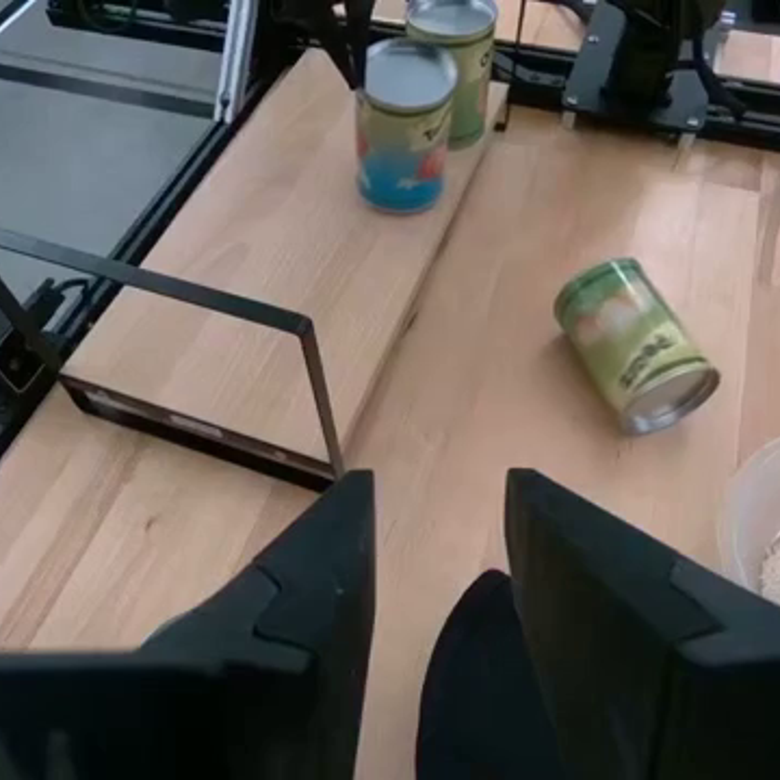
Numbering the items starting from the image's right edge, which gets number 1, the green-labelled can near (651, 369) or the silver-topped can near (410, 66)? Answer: The green-labelled can.
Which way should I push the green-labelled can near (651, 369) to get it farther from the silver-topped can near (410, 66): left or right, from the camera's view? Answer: Right.
